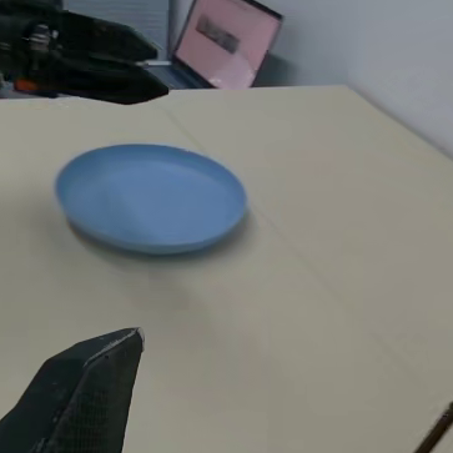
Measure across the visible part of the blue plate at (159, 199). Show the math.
True size: about 18.1 cm
Opposite edges: (59, 199), (246, 199)
Size in the image = 246 - 59 = 187 px
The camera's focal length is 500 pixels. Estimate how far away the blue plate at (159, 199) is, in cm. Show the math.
Distance from the camera = focal length * true size / size in the image = 500 * 18.1 / 187 = 48.4 cm
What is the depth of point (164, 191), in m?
0.524
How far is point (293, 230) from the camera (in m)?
0.539
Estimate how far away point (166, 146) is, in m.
0.560
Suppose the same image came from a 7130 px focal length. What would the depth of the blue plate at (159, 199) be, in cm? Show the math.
Distance from the camera = focal length * true size / size in the image = 7130 * 18.1 / 187 = 690.1 cm
